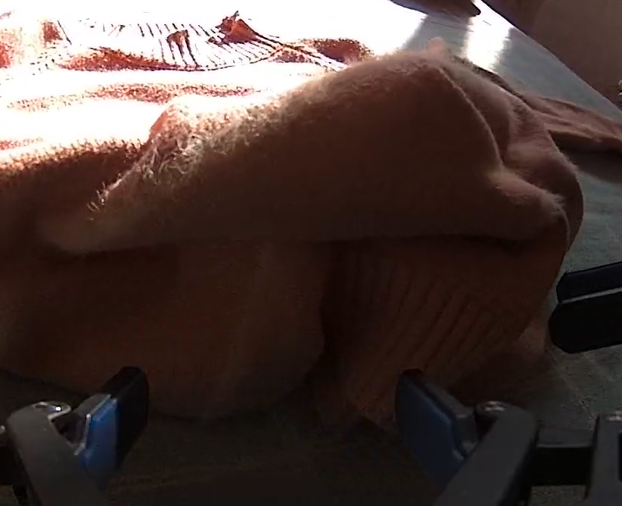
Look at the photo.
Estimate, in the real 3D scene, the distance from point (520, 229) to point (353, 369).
I get 0.077 m.
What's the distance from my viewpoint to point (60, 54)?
Maybe 0.330 m.
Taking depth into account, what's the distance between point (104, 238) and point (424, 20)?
My estimate is 0.647 m.
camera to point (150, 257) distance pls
About 0.171 m.
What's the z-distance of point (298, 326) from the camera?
Close to 0.178 m.
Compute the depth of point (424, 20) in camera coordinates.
Somewhere near 0.688 m.
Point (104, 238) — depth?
About 0.154 m from the camera.
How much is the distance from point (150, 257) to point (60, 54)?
They're about 0.236 m apart.
